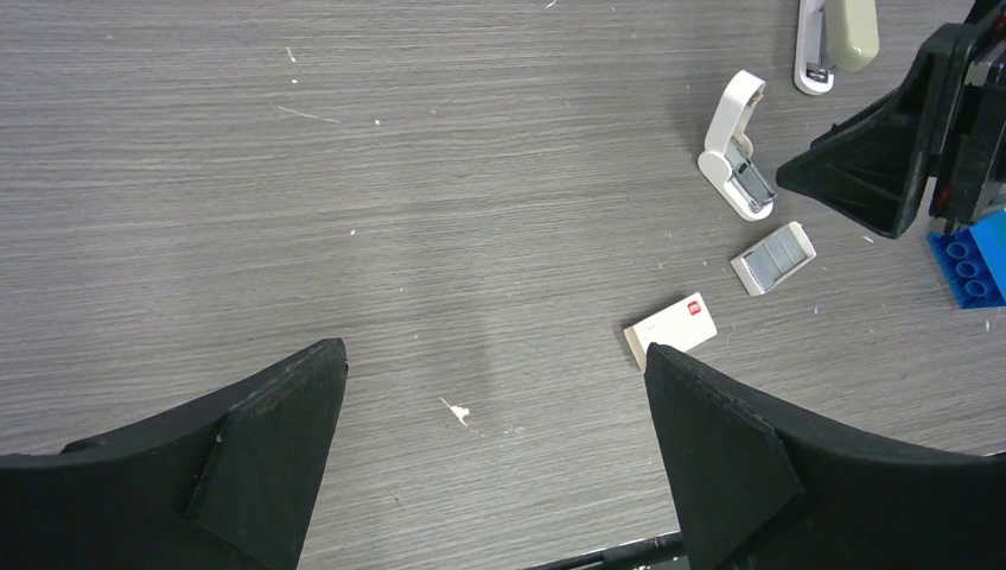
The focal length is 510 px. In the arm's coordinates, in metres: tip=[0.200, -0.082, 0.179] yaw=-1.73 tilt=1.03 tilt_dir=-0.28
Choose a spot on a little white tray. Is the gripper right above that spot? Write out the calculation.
Little white tray: at (745, 270)
Spot straight below the gripper: (441, 356)
Offset right in the image ≈ 0.207 m
Offset up in the image ≈ 0.057 m
Image right, in the arm's axes = (cos(yaw), sin(yaw)) = (cos(-1.73), sin(-1.73)) = (-0.159, -0.987)
Image up, in the arm's axes = (-sin(yaw), cos(yaw)) = (0.987, -0.159)
Move = offset right × image right + offset up × image up = 0.207 × (-0.159, -0.987) + 0.057 × (0.987, -0.159) = (0.023, -0.213) m
Goal = tip + move = (0.200, -0.082) + (0.023, -0.213) = (0.223, -0.295) m
Distance to move = √(0.023² + (-0.213)²) = 0.214 m
Lined up (within 0.02 m)? 0.214 ≥ 0.02, so no
